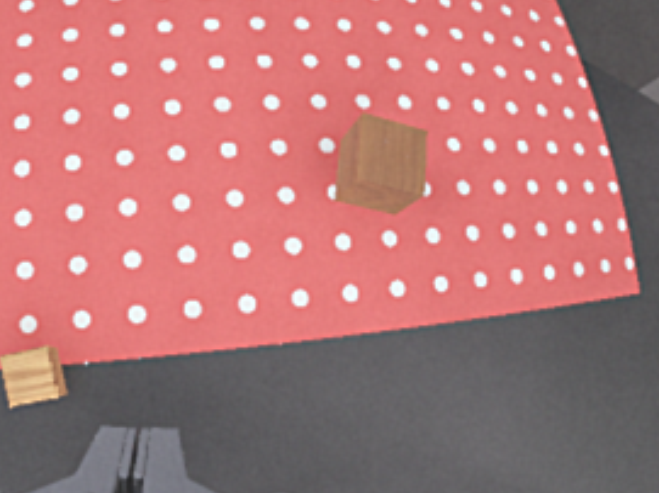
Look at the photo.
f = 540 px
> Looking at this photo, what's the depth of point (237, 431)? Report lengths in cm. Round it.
From the lens, point (237, 431) is about 25 cm away.
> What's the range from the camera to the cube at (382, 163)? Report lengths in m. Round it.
The distance between the lens and the cube at (382, 163) is 0.26 m.
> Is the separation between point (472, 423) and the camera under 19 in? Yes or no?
yes
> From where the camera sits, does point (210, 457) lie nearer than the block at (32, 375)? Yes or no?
no
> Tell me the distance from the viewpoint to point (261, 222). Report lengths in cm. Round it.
From the lens, point (261, 222) is about 27 cm away.
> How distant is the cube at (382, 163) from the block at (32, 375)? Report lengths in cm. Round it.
In the real scene, the block at (32, 375) and the cube at (382, 163) are separated by 19 cm, point to point.
